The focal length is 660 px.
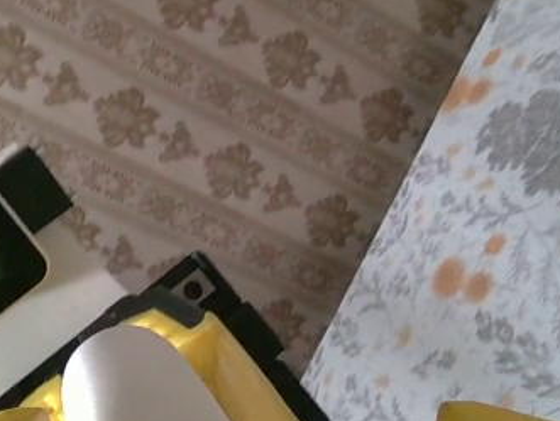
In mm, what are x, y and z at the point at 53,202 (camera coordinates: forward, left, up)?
(194, 68, 3)

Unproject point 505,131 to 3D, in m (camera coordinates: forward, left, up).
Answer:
(0.619, -0.206, 0.074)

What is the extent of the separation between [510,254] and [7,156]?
449 millimetres

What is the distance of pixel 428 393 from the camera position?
563 mm

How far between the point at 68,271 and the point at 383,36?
2.110 ft

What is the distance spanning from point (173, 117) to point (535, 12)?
38.3 cm

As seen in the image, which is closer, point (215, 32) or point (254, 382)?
point (254, 382)

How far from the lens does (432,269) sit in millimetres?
626

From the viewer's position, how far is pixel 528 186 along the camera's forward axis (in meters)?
0.564

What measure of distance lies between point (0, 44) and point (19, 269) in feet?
1.774

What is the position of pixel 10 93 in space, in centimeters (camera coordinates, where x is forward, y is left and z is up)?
(65.5, 27.6, 12.0)

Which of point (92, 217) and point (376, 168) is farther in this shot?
point (376, 168)

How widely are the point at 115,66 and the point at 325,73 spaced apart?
0.238 metres

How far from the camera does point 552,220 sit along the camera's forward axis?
0.527m

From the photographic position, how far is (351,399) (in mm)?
649

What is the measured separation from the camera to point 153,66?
2.283 feet

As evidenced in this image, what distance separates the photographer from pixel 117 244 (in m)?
0.723

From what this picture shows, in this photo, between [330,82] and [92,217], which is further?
[330,82]

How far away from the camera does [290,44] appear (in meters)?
0.739

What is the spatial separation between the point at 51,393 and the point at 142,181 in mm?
575

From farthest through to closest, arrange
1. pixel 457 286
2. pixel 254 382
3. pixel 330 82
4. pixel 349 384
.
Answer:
pixel 330 82, pixel 349 384, pixel 457 286, pixel 254 382

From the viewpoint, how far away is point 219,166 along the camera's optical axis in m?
0.743

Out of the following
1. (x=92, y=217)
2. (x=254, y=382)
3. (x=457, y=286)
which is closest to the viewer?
(x=254, y=382)
